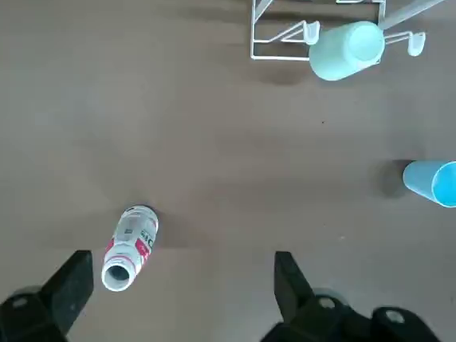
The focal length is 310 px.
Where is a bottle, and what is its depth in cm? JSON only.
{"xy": [130, 247], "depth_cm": 40.1}
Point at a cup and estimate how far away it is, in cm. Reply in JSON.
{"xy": [432, 182], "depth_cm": 49.8}
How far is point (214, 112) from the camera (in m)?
0.541
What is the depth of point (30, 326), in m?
0.080
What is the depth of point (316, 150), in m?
0.561
